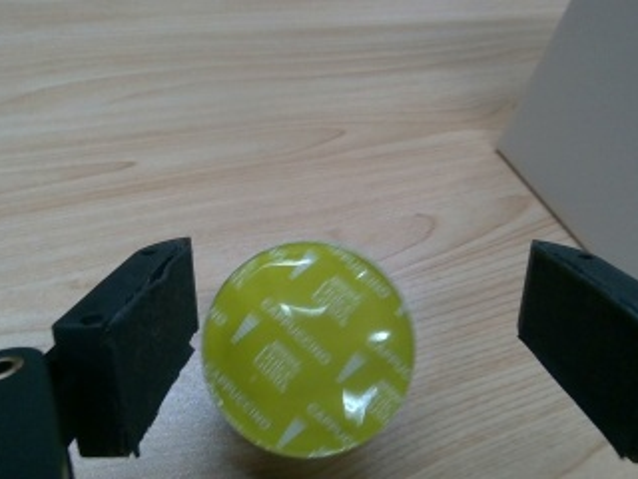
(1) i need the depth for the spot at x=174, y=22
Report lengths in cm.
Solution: 26.4
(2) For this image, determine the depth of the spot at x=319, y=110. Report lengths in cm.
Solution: 22.5
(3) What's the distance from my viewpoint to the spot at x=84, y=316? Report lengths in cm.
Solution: 6.6
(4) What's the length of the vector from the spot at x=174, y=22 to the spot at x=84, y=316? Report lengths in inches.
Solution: 9.9
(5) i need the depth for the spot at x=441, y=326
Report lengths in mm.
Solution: 154
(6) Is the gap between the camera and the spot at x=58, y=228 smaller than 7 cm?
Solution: No
